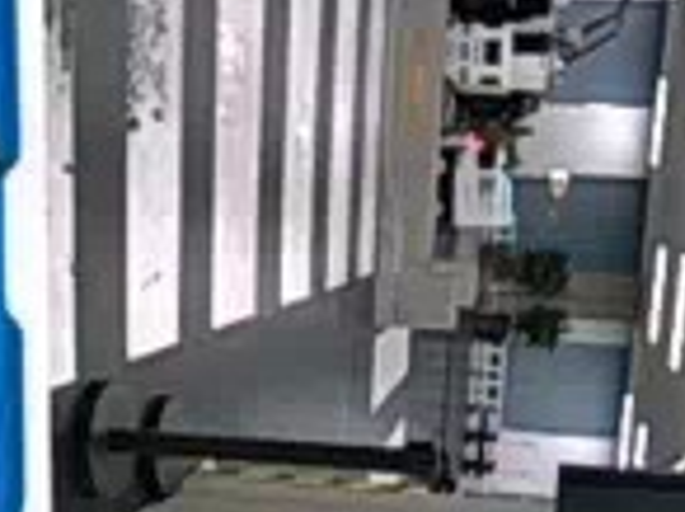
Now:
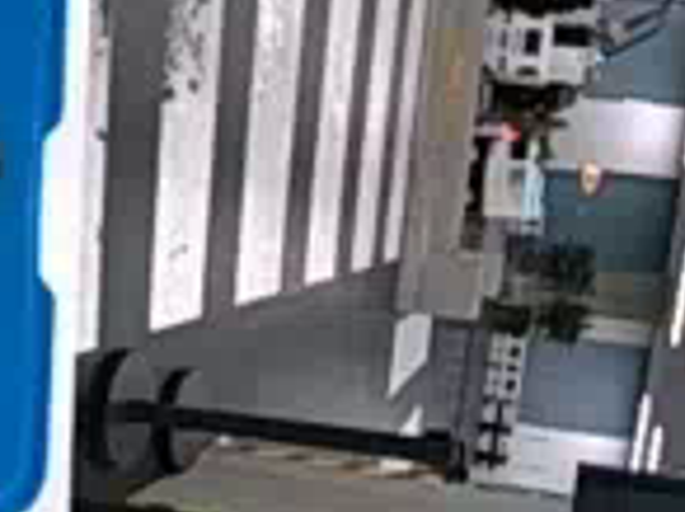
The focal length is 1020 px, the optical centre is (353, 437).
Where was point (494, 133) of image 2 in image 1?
[461, 144]
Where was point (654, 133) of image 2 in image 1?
[617, 135]
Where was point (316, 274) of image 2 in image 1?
[292, 294]
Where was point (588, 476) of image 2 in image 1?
[570, 477]
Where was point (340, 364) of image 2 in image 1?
[321, 382]
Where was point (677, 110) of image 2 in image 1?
[640, 111]
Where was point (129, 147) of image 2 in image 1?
[95, 183]
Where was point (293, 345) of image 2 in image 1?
[272, 366]
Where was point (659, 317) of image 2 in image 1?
[635, 316]
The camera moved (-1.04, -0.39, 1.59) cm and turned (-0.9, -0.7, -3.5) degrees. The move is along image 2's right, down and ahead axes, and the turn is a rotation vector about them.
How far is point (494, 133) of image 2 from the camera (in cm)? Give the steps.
Same point in image 1: (461, 144)
Lens distortion: small
Corrected for the turn = (461, 144) rotated by (0.9, 0.7, 3.5) degrees = (492, 134)
Shift in x = 492 - 494 = -2 px, too small to triangulate
Depth by eye ~ 948.2 cm
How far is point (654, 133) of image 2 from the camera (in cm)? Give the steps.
Same point in image 1: (617, 135)
Lens distortion: small
Corrected for the turn = (617, 135) rotated by (0.9, 0.7, 3.5) degrees = (650, 134)
Shift in x = 650 - 654 = -4 px, too small to triangulate
Depth by eye ~ 1211.4 cm
